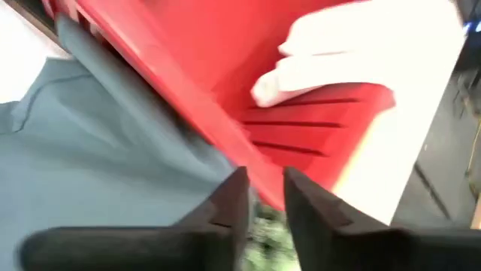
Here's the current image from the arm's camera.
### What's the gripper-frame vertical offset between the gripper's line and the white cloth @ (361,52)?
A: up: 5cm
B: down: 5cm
A: up: 5cm

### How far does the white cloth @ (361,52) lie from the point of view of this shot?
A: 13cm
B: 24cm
B: 24cm

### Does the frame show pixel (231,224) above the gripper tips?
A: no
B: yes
A: no

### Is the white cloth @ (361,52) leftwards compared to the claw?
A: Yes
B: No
B: No

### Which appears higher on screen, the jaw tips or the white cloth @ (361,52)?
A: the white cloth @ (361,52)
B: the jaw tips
A: the white cloth @ (361,52)

